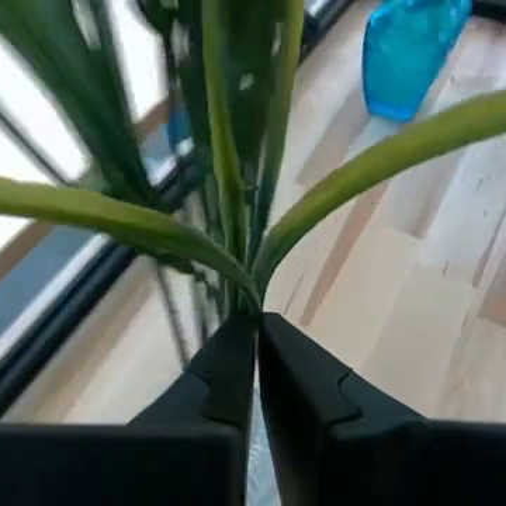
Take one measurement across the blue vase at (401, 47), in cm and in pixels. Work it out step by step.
Real span ≈ 7.5 cm
Opposite edges: (365, 29), (442, 68)
Span in pixels = √((442 − 365)² + (68 − 29)²) = 86 px
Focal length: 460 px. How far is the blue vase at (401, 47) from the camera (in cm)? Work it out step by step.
Distance from the camera = focal length × real span / span in pixels = 460 × 7.5 / 86 = 40.1 cm
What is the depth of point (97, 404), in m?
0.298
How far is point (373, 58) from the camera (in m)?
0.382
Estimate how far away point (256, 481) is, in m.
0.267
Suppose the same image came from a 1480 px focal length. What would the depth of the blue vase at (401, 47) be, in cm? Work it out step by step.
Distance from the camera = focal length × real span / span in pixels = 1480 × 7.5 / 86 = 129.1 cm
